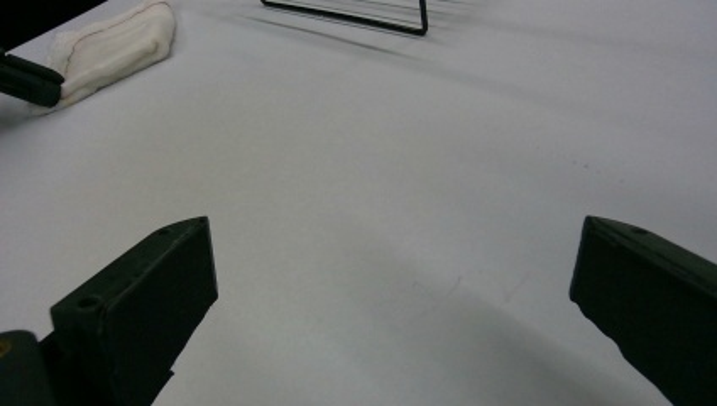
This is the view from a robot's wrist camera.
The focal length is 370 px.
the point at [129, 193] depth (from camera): 230 millimeters
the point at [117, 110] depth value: 303 millimeters
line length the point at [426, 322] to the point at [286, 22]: 297 millimeters
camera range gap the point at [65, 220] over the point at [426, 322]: 89 millimeters
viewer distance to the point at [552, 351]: 122 millimeters
